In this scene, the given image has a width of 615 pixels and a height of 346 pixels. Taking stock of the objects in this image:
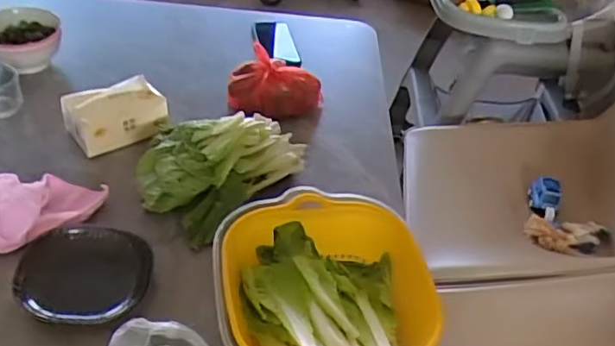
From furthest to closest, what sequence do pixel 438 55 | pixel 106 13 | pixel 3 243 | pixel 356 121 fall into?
1. pixel 438 55
2. pixel 106 13
3. pixel 356 121
4. pixel 3 243

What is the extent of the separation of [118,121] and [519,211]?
1.08 meters

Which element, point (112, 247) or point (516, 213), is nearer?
point (112, 247)

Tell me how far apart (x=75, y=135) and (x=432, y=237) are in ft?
3.18

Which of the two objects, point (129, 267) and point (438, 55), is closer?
point (129, 267)

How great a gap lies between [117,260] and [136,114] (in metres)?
0.25

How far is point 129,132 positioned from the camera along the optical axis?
0.87 meters

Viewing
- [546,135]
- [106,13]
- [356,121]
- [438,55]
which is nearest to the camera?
[356,121]

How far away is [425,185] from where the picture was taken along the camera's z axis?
1516 mm

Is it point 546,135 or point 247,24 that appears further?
point 546,135

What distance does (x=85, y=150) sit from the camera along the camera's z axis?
0.85 metres

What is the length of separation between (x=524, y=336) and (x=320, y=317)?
0.59 m

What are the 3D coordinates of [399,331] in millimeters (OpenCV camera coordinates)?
(103, 178, 657)

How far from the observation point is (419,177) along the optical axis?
1509mm

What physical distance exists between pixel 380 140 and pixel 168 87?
38.1 cm

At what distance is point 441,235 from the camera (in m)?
1.53

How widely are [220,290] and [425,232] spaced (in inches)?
39.25

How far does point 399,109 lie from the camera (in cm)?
210.2

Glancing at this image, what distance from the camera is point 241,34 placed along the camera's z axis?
113.9 cm

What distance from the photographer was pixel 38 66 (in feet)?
3.25

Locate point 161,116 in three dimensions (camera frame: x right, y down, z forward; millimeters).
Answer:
(-221, -85, 890)

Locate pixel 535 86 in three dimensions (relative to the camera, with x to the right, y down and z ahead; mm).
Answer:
(747, -283, 1926)

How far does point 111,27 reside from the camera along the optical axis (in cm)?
108.5
